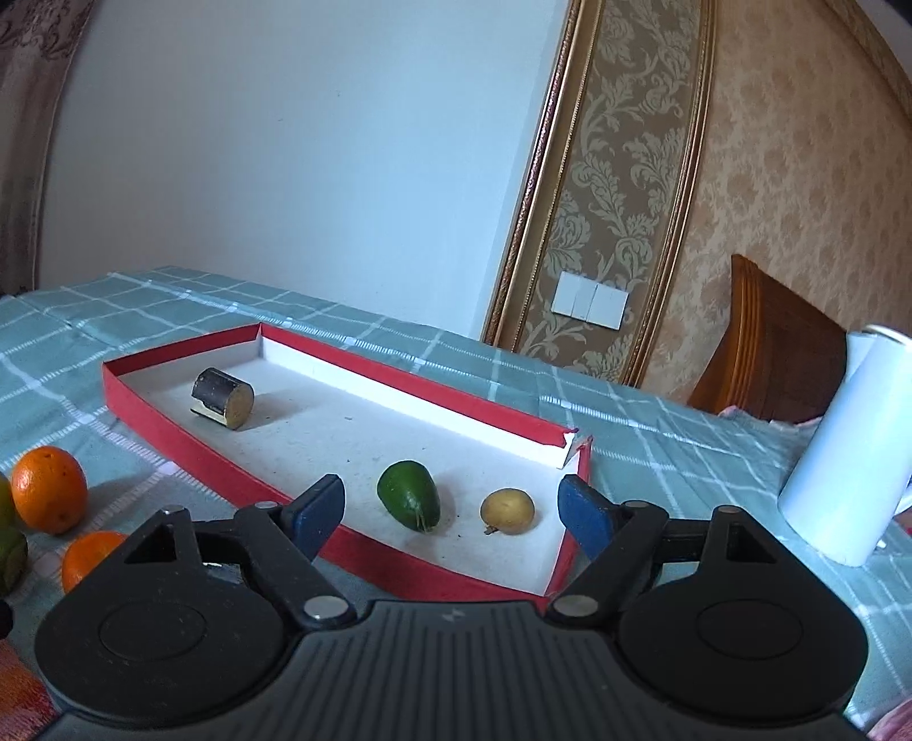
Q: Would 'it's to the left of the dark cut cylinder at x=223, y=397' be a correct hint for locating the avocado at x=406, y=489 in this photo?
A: no
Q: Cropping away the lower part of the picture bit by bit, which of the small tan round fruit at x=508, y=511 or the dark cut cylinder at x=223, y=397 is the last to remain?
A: the dark cut cylinder
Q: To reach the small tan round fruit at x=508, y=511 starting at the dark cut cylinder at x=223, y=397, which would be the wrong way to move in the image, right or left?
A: left
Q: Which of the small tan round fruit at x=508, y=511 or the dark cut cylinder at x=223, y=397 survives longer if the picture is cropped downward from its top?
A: the small tan round fruit
